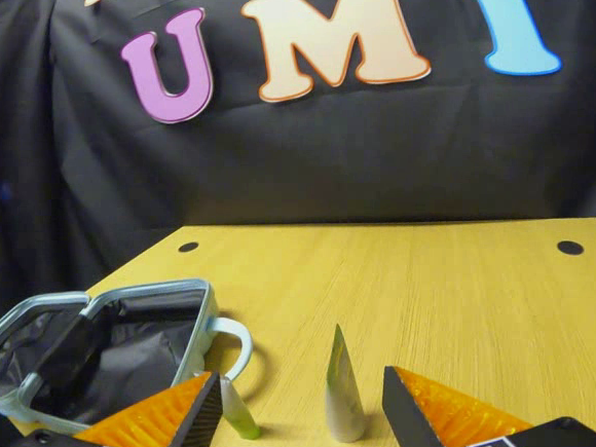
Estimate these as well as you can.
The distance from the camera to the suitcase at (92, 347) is 39.0 cm.
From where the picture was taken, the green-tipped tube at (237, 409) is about 24.2 cm away.
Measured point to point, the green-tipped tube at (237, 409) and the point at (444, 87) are 67.6 cm apart.
